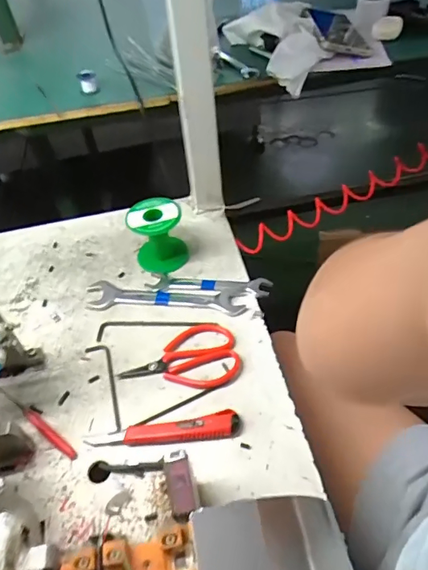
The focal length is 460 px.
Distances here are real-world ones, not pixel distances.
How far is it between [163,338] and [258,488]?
0.194m

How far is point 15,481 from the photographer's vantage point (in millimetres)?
431

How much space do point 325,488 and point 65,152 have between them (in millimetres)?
1710

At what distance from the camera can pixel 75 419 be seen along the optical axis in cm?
46.9

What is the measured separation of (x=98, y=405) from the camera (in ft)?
1.564

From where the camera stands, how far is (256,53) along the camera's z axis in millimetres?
680

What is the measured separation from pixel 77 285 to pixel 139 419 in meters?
0.213

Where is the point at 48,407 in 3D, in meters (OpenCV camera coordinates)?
(-0.175, 0.129, 0.481)

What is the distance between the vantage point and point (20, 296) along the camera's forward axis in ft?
1.937

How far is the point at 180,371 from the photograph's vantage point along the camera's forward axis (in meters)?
0.494

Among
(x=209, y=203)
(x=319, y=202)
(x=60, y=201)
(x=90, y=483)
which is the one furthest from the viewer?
(x=60, y=201)

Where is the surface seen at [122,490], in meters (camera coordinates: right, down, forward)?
(-0.083, 0.187, 0.414)

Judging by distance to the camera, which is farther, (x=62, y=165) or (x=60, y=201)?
(x=60, y=201)

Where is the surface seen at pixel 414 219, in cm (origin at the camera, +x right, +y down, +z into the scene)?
(80.2, -26.3, 182.1)

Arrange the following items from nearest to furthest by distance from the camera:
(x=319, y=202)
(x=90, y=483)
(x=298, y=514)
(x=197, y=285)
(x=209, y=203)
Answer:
(x=298, y=514) < (x=90, y=483) < (x=197, y=285) < (x=209, y=203) < (x=319, y=202)

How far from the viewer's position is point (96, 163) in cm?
184.9

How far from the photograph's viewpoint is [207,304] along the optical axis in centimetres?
55.3

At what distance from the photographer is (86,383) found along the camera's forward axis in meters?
0.496

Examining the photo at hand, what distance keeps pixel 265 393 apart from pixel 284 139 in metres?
2.032

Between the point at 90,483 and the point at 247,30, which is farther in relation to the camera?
the point at 247,30

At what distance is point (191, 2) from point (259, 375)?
0.385 metres

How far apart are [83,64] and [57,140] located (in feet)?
3.616
